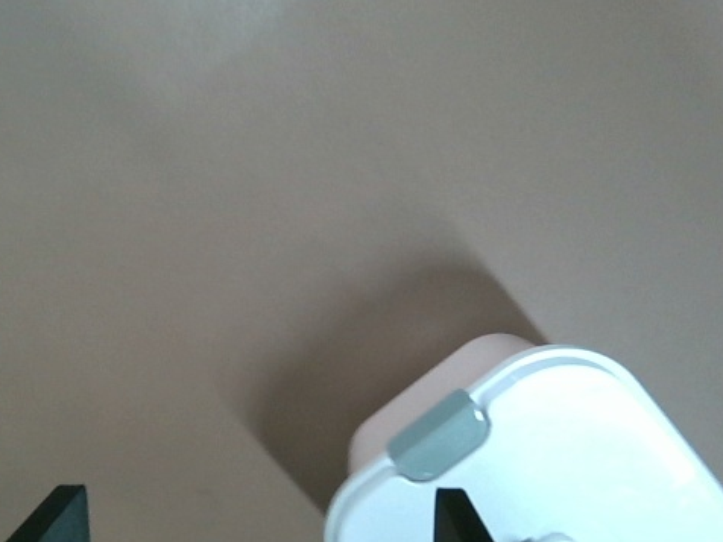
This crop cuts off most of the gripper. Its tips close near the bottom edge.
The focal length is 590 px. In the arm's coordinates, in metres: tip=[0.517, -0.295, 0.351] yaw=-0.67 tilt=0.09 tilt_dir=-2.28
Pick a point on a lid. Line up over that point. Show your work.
Lid: pixel (582, 480)
Going straight down, the gripper lands at: (287, 295)
Error right in the picture ≈ 0.193 m
Error up in the picture ≈ -0.101 m
Picture right, in the arm's axes = (cos(yaw), sin(yaw)) = (cos(-0.67), sin(-0.67)) = (0.784, -0.621)
Picture up, in the arm's axes = (-sin(yaw), cos(yaw)) = (0.621, 0.784)
Move = error right × picture right + error up × picture up = 0.193 × (0.784, -0.621) + (-0.101) × (0.621, 0.784) = (0.089, -0.199) m
New position = tip + move = (0.517, -0.295) + (0.089, -0.199) = (0.606, -0.494) m
Distance to move = √(0.089² + (-0.199)²) = 0.218 m
Lined up already (within 0.02 m)? 0.218 ≥ 0.02, so no
